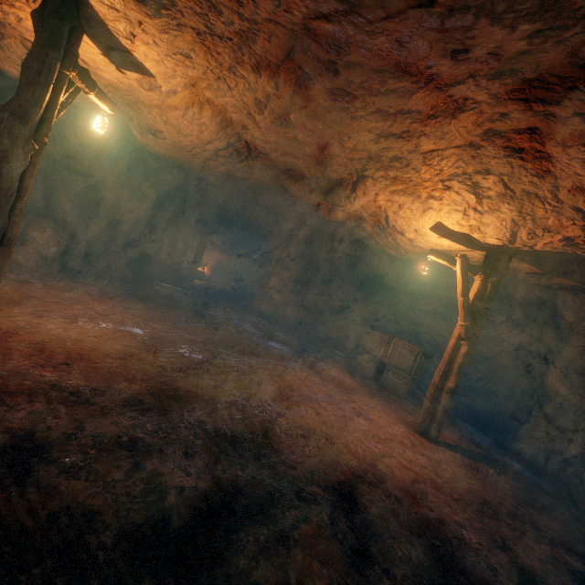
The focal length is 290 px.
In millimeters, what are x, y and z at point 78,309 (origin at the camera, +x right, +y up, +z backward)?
(-4752, -375, -6484)

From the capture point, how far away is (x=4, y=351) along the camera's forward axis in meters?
4.04

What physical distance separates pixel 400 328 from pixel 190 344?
11.0 meters

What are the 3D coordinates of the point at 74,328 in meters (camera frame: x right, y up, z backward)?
(-4.04, -0.67, -5.43)

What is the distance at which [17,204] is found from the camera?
13.7 feet

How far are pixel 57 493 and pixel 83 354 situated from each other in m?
2.84

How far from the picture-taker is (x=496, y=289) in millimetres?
6750

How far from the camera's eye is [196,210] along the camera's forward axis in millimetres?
15242

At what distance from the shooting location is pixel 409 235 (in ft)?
26.4

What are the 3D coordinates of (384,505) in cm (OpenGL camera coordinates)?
(123, -285, -393)

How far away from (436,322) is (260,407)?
10.7m

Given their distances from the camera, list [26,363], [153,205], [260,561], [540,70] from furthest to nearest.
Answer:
[153,205], [26,363], [540,70], [260,561]

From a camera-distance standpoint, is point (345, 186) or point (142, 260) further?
point (142, 260)

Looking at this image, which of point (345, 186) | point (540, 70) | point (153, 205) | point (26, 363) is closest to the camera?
point (540, 70)

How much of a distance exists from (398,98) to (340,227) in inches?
302

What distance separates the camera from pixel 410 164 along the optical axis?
5676 millimetres

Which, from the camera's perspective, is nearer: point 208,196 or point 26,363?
point 26,363

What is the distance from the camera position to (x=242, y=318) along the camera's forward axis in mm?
13023

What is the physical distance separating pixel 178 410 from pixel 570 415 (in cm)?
988

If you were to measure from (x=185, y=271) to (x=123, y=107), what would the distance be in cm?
1205

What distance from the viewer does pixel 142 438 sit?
3.32 metres

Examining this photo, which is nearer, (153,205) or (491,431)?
(491,431)

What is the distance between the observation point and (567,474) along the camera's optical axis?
7316 mm
